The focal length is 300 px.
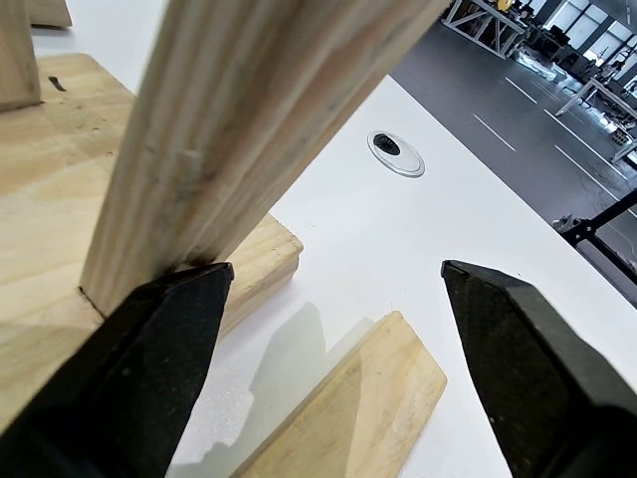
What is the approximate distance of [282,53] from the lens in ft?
0.154

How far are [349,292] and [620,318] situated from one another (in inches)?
10.44

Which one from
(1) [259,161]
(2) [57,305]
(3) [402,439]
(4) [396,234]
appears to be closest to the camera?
(1) [259,161]

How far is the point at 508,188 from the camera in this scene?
0.327 m

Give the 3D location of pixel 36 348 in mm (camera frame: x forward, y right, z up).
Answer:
(81, -80, -25)

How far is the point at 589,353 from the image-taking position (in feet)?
0.179

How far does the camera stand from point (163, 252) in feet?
0.247

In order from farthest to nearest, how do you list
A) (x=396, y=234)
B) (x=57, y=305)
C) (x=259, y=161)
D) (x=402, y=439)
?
(x=396, y=234) > (x=402, y=439) > (x=57, y=305) > (x=259, y=161)

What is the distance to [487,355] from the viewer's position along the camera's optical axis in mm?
73

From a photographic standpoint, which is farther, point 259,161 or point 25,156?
point 25,156

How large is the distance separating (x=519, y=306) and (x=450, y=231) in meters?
0.181

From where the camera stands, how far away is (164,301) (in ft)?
0.210

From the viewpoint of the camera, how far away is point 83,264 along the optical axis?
0.098 metres

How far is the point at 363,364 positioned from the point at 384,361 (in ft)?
0.034

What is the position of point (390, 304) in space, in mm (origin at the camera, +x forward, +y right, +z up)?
(169, 33, -28)

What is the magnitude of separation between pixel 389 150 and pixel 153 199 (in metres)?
0.236

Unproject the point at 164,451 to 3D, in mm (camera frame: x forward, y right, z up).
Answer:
(66, -36, -43)

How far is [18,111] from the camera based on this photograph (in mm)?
118

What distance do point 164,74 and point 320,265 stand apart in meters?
0.122

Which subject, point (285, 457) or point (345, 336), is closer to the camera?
point (285, 457)

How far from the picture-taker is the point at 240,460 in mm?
104

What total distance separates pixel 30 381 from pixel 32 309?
21mm
